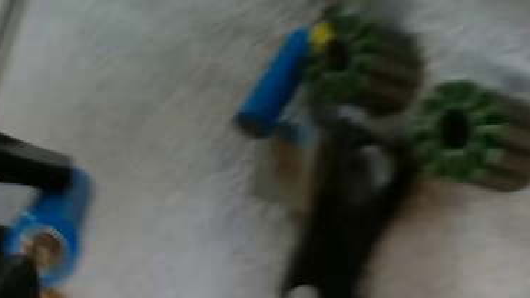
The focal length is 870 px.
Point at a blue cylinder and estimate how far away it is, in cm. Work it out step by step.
Position in the image: (258, 116)
Edge pixels: (248, 133), (308, 38)
Size in the image = sqrt((308 - 248)^2 + (133 - 38)^2) = 112 px
Physical size ≈ 5.5 cm
Depth = focal length * physical size / size in the image = 870 * 5.5 / 112 = 42.7 cm
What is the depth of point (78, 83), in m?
0.58
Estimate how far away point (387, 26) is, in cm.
39.9
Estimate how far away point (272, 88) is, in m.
0.41
